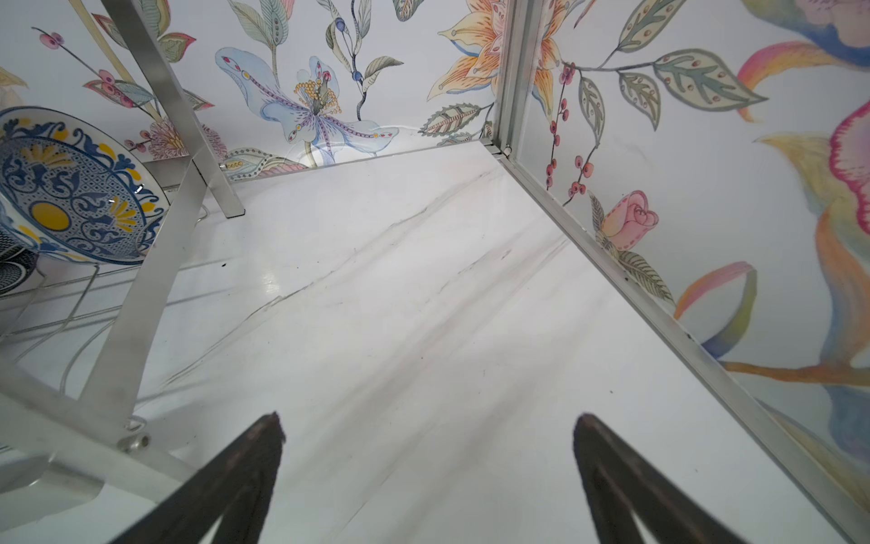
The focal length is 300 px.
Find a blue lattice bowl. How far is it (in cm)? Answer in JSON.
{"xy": [83, 201], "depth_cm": 26.3}
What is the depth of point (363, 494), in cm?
17.2
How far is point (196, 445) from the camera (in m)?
0.191
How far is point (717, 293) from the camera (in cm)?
25.4
